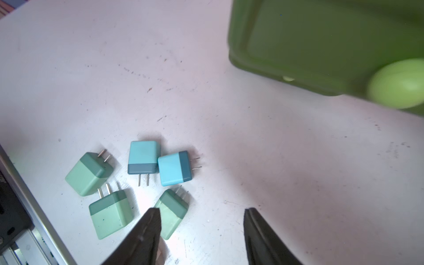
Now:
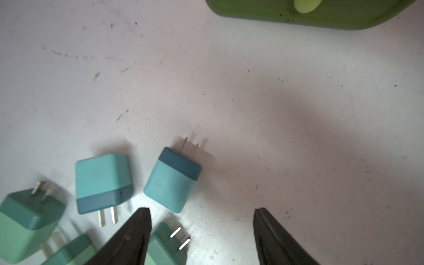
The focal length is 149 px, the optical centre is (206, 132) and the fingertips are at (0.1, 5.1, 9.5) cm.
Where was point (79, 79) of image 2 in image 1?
[137, 89]
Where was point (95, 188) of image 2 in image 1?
[141, 159]
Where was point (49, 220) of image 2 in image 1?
[105, 175]
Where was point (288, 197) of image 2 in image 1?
[262, 195]
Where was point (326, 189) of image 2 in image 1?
[288, 195]
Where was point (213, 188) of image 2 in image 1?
[213, 179]
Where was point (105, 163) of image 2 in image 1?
[150, 146]
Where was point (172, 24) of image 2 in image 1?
[204, 67]
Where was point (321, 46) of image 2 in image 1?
[300, 101]
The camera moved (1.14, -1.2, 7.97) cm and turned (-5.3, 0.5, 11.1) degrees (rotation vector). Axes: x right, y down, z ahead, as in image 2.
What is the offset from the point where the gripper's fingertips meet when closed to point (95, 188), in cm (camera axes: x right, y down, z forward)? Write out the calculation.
Same point in image 1: (141, 159)
Lens distortion: small
Corrected for the turn = (141, 159) rotated by (5.3, -0.5, -11.1) degrees = (146, 157)
Parallax in x = 146 - 95 = 51 px
Pixels from centre = 146 - 206 = -60 px
Depth = (focal length * move right - pixels from centre * move ahead) / parallax = (149 * 1.14 - (-60) * 7.97) / 51 = (169.86 - (-478.2)) / 51 = 648.06 / 51 = 12.7 cm
Right of the camera ~ -9.4 cm
Down from the camera ~ 4.5 cm
From the fingertips = (right, down, depth) - fingertips = (-9.4, 4.5, 12.7) - (0.1, 5.1, 9.5) = (-9.5, -0.6, 3.2) cm
Between the fingers? no
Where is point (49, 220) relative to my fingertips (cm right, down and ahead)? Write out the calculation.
Same point in image 1: (105, 175)
Lens distortion: small
Corrected for the turn = (105, 175) rotated by (5.3, -0.5, -11.1) degrees = (115, 179)
Parallax in x = 115 - 49 = 66 px
Pixels from centre = 115 - 206 = -91 px
Depth = (focal length * move right - pixels from centre * move ahead) / parallax = (149 * 1.14 - (-91) * 7.97) / 66 = (169.86 - (-725.27)) / 66 = 895.13 / 66 = 13.6 cm
Right of the camera ~ -14.4 cm
Down from the camera ~ 7.5 cm
From the fingertips = (right, down, depth) - fingertips = (-14.4, 7.5, 13.6) - (0.1, 5.1, 9.5) = (-14.5, 2.4, 4.1) cm
Between the fingers? no
